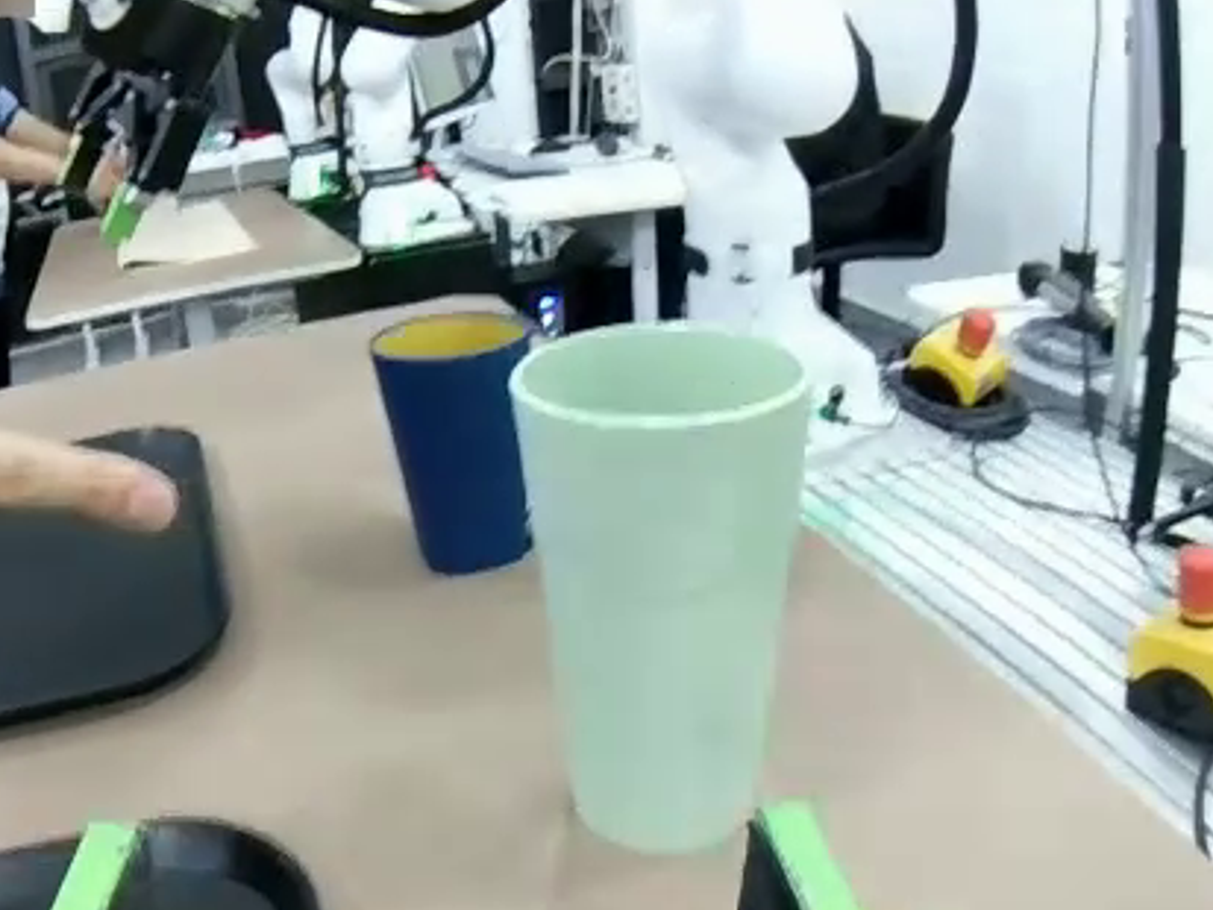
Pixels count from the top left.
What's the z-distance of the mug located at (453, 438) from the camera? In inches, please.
19.6
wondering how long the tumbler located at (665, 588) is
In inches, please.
6.9
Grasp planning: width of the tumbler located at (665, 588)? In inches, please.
2.9
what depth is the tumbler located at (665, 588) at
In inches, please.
11.5
